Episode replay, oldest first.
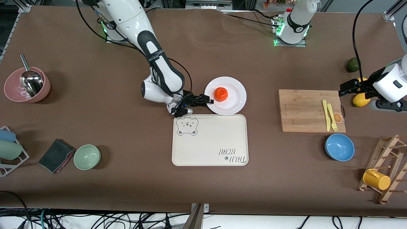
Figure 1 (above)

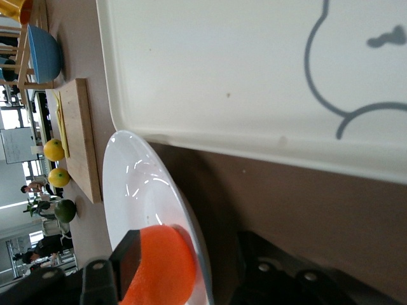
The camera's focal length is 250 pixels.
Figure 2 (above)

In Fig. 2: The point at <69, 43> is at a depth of 0.492 meters.
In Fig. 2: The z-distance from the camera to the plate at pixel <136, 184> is 0.256 meters.
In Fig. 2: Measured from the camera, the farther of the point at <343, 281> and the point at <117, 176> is the point at <117, 176>.
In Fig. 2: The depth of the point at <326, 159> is 0.100 meters.
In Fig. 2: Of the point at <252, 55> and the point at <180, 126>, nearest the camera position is the point at <252, 55>.
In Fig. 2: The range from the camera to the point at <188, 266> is 0.171 meters.
